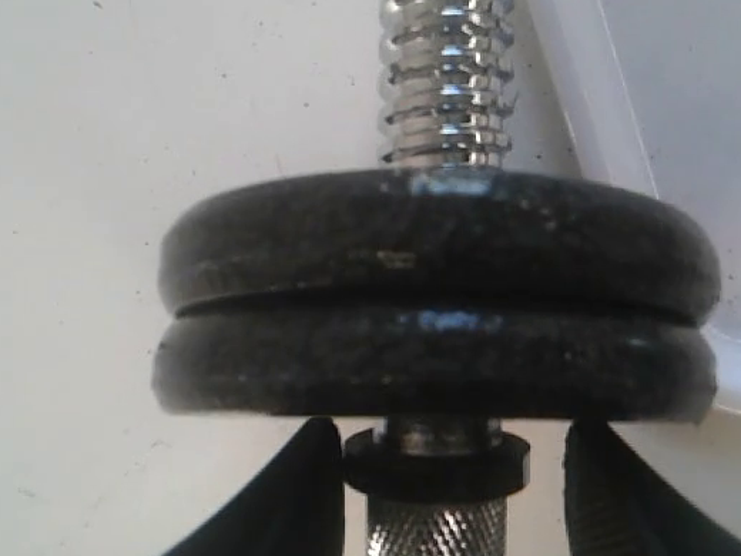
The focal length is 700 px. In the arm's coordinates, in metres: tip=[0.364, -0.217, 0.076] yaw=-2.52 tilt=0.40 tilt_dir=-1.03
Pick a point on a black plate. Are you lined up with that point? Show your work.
Black plate: pixel (441, 244)
Spot straight below the gripper: (453, 469)
Gap right in the picture ≈ -0.003 m
Gap up in the picture ≈ 0.034 m
Picture right, in the arm's axes = (cos(yaw), sin(yaw)) = (cos(-2.52), sin(-2.52)) = (-0.813, -0.582)
Picture up, in the arm's axes = (-sin(yaw), cos(yaw)) = (0.582, -0.813)
Move = gap right * picture right + gap up * picture up = -0.003 * (-0.813, -0.582) + 0.034 * (0.582, -0.813) = (0.022, -0.026) m
Goal = tip + move = (0.364, -0.217) + (0.022, -0.026) = (0.386, -0.243) m
Distance to move = sqrt(0.022^2 + (-0.026)^2) = 0.034 m
Lined up (within 0.02 m)? 0.034 >= 0.02, so no
